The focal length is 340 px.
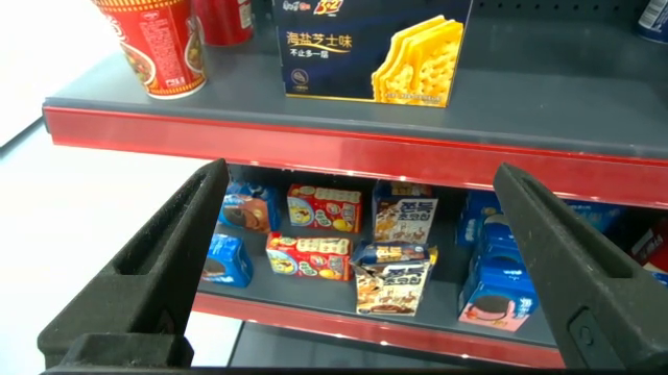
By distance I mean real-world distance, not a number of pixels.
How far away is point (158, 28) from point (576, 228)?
37.9 cm

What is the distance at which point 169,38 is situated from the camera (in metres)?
0.340

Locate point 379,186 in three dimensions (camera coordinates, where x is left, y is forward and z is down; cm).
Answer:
(-8.7, 63.2, -1.0)

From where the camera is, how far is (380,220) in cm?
65.6

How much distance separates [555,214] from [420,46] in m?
0.241

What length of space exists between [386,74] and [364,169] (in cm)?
9.3

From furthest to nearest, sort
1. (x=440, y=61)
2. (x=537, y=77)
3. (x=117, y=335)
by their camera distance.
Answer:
(x=537, y=77)
(x=440, y=61)
(x=117, y=335)

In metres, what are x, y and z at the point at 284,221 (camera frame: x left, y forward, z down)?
(0.111, 0.776, 0.066)

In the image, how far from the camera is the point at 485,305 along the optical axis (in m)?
0.551

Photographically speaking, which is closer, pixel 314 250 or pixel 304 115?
pixel 304 115

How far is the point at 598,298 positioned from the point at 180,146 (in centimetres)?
39.2

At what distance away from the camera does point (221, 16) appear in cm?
44.5

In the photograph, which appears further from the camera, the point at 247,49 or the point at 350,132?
the point at 247,49

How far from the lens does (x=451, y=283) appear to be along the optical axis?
65.5 cm

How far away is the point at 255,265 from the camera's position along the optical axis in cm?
69.7

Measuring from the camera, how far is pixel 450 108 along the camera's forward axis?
332 mm

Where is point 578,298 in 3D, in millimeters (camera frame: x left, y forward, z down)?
(-60, 81, 26)

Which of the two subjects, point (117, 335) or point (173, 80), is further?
point (173, 80)

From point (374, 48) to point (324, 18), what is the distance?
2.05 inches

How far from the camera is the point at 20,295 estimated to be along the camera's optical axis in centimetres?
113.3

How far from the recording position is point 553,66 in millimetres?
384

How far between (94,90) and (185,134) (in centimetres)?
14.4

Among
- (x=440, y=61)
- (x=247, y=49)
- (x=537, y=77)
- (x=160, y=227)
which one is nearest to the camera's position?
(x=160, y=227)
